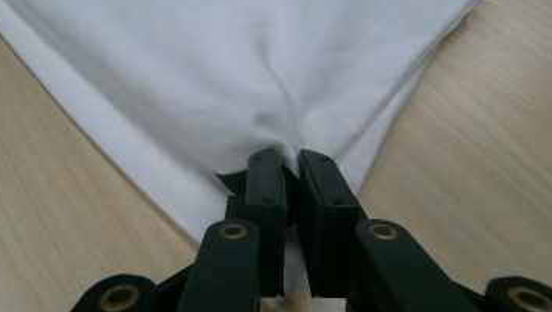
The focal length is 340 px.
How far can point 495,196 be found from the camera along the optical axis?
0.126 metres

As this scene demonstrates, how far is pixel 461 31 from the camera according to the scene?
16.5cm

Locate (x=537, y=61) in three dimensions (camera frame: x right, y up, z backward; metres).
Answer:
(0.118, 0.043, -0.160)

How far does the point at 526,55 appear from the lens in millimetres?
161

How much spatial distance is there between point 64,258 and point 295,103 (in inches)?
3.71

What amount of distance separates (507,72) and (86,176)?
18.1 centimetres

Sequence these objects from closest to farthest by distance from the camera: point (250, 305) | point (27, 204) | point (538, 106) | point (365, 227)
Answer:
point (250, 305)
point (365, 227)
point (27, 204)
point (538, 106)

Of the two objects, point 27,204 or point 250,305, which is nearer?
point 250,305

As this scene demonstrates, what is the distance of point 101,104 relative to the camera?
131 millimetres

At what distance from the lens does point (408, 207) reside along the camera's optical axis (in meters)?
0.121

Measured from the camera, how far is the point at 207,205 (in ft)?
0.315

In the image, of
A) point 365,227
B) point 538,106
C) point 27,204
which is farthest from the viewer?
point 538,106

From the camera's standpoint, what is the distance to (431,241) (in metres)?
0.116

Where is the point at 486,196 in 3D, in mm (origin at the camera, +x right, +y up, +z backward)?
(75, -15, -125)

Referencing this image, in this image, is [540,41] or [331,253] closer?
[331,253]

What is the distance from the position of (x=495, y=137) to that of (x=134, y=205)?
0.460ft

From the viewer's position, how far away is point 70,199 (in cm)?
11.3

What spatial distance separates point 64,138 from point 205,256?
95 mm

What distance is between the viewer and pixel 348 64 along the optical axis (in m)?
0.137

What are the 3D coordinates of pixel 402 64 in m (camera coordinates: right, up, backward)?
(0.049, 0.035, -0.133)

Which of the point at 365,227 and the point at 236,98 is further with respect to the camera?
the point at 236,98

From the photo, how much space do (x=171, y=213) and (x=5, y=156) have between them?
0.246 feet
